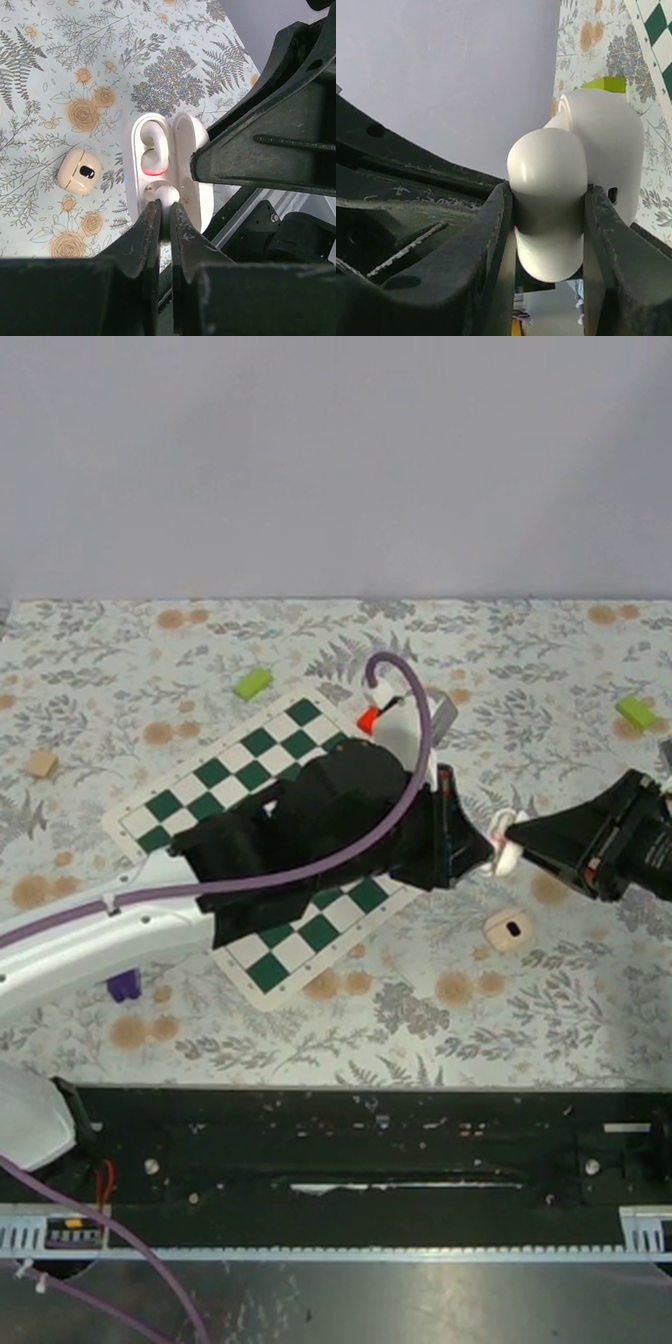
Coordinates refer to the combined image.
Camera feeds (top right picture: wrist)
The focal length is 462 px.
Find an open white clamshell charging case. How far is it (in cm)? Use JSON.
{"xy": [596, 144], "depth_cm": 14.9}
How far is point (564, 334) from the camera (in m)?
0.771
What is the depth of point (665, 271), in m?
0.078
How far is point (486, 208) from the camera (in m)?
0.120
